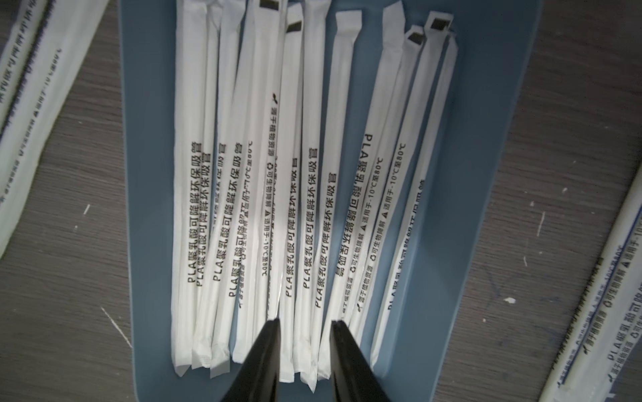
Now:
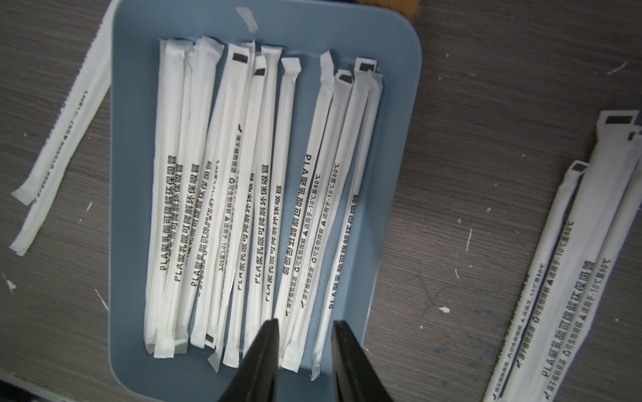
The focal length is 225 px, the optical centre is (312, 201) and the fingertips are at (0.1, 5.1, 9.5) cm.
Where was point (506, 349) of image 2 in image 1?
[574, 336]
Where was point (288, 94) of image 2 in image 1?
[346, 59]
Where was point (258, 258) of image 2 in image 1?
[307, 259]
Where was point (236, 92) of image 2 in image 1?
[267, 51]
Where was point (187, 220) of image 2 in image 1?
[217, 219]
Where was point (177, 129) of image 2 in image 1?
[202, 108]
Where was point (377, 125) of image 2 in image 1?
[449, 96]
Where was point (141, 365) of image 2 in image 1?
[170, 389]
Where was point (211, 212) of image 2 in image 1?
[247, 208]
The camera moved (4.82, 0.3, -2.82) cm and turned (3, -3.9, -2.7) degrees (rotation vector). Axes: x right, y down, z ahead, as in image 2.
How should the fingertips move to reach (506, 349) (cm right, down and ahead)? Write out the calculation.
Match in image 1: (574, 336)
Lens distortion: small
With the camera's turn undone = (574, 336) rotated by (-3, 3.9, 2.7) degrees = (616, 380)
Shift in x = 616 - 506 = 110 px
Pixels from centre = 616 - 312 = 304 px
Depth = (focal length × move right - pixels from centre × move ahead) / shift = (225 × 4.82 - 304 × (-2.82)) / 110 = (1084.5 - (-857.28)) / 110 = 1941.78 / 110 = 17.7 cm
Right of the camera ≈ 15.4 cm
Down from the camera ≈ 10.9 cm
Offset = (right, down, depth) - fingertips = (15.4, 10.9, 17.7) - (0.1, 5.1, 9.5) = (15.3, 5.8, 8.2) cm
If I closed now, would that point be between the fingertips? no
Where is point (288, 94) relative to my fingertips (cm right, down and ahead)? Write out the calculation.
Match in image 1: (346, 59)
Lens distortion: small
With the camera's turn undone = (346, 59) rotated by (-3, 3.9, 2.7) degrees = (367, 75)
Shift in x = 367 - 288 = 79 px
Pixels from centre = 367 - 312 = 55 px
Depth = (focal length × move right - pixels from centre × move ahead) / shift = (225 × 4.82 - 55 × (-2.82)) / 79 = (1084.5 - (-155.1)) / 79 = 1239.6 / 79 = 15.7 cm
Right of the camera ≈ -1.6 cm
Down from the camera ≈ -7.0 cm
Offset = (right, down, depth) - fingertips = (-1.6, -7.0, 15.7) - (0.1, 5.1, 9.5) = (-1.7, -12.1, 6.2) cm
If I closed now, would that point be between the fingertips? no
